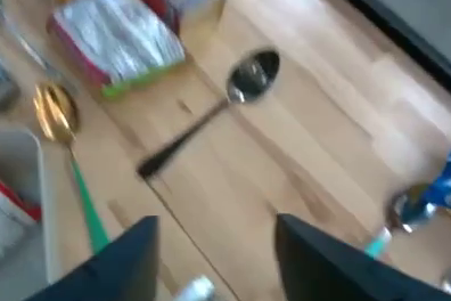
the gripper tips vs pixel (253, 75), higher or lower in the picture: lower
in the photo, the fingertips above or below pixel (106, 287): above
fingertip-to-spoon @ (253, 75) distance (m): 0.318
